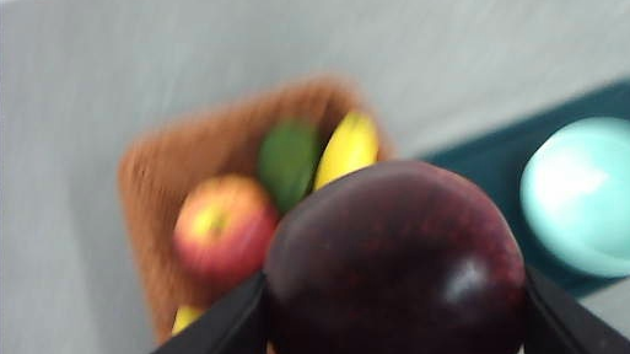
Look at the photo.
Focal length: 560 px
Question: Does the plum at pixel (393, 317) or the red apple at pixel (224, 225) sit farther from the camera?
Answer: red apple

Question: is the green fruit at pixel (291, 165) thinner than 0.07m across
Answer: Yep.

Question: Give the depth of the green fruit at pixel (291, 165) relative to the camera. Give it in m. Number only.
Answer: 0.424

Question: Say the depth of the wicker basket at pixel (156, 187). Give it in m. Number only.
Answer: 0.430

